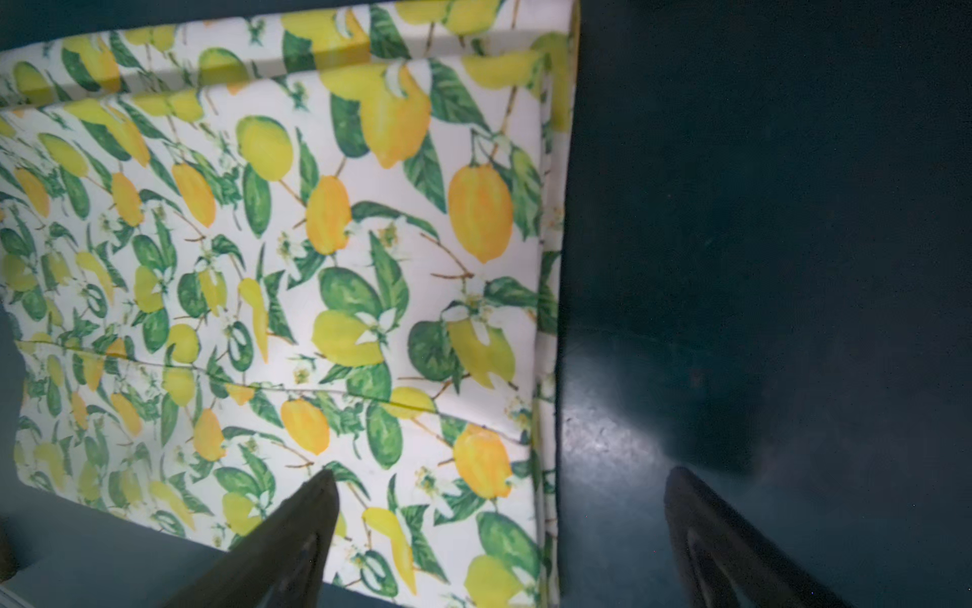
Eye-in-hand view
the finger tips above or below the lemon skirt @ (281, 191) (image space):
below
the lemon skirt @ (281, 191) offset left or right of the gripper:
7.7 cm to the left
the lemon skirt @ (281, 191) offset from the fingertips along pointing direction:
6.6 cm
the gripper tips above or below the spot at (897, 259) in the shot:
below
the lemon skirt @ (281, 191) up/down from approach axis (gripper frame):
6.3 cm up
